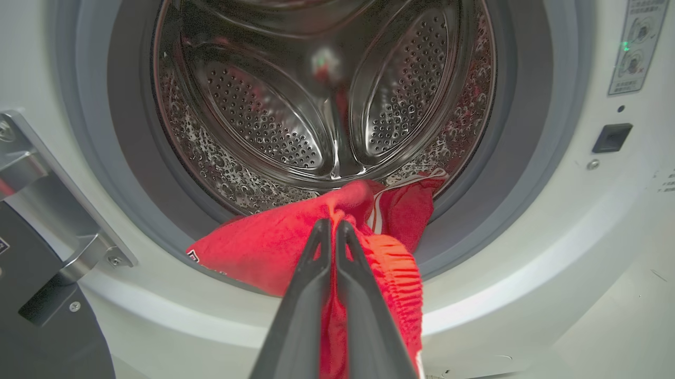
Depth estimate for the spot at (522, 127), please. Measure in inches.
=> The spot at (522, 127) sits about 7.0 inches away.
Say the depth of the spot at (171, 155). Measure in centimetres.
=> Its depth is about 22.1 centimetres.
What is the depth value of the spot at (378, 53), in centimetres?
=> About 41.3 centimetres.
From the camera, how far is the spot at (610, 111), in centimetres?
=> I'd say 15.9 centimetres.
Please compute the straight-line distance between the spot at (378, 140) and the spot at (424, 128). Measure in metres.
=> Approximately 0.091 metres.
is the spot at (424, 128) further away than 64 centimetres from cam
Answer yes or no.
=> No
